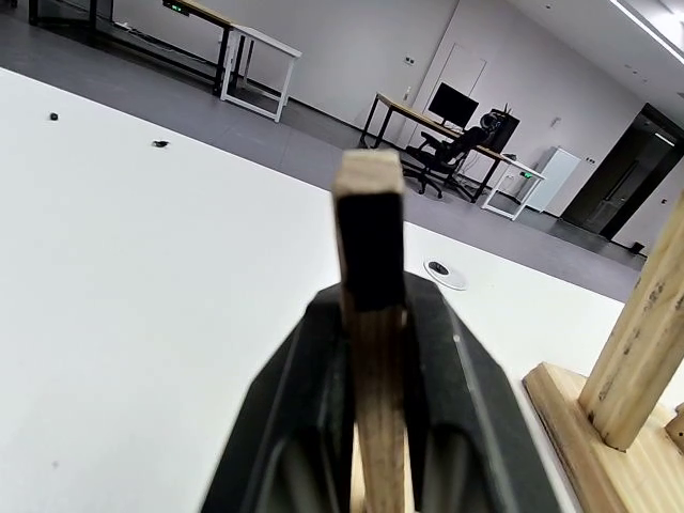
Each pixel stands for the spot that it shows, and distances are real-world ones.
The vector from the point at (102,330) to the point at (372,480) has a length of 0.175 m.
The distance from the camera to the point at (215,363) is 0.194 m.
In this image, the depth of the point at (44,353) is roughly 0.160 m.
